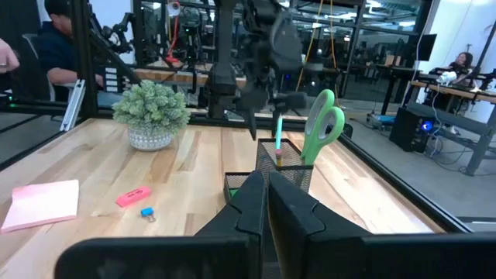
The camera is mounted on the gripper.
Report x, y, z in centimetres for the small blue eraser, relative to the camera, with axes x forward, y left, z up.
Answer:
(35.5, 14.1, -10.6)
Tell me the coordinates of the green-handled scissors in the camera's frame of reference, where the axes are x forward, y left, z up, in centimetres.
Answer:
(31.5, -9.5, 3.3)
